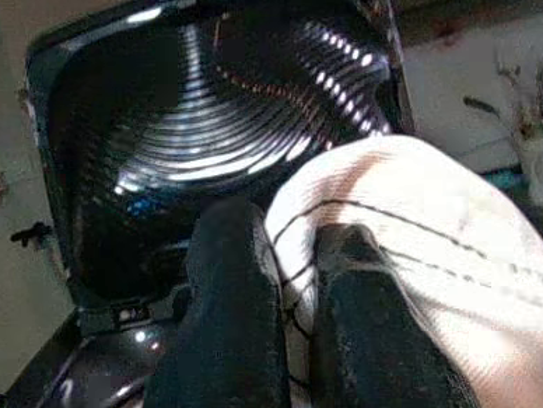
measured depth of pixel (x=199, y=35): 26.4 in
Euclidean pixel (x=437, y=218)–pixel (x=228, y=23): 24.0 in
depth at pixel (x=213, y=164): 26.7 in
